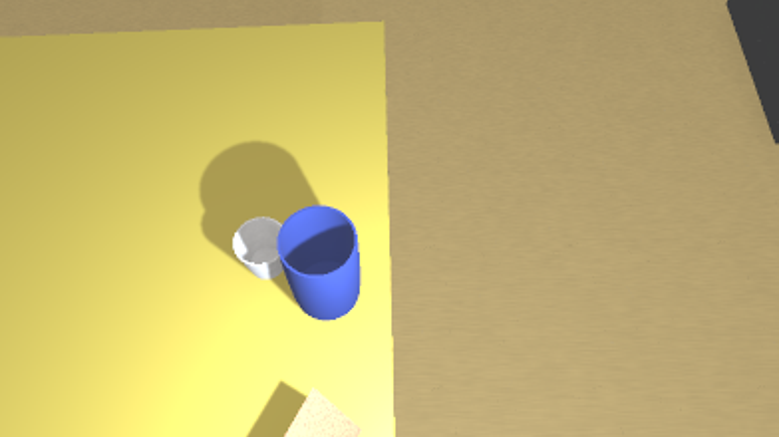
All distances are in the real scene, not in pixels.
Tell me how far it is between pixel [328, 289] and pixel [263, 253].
~20.5 cm
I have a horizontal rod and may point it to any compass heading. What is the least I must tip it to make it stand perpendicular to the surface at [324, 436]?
~39 degrees
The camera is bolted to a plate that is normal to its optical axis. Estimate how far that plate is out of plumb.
~61 degrees
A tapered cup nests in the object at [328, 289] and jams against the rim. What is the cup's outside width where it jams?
~10.3 cm
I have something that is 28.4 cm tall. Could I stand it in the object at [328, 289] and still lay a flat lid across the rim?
no
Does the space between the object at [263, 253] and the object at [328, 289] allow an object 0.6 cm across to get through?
yes
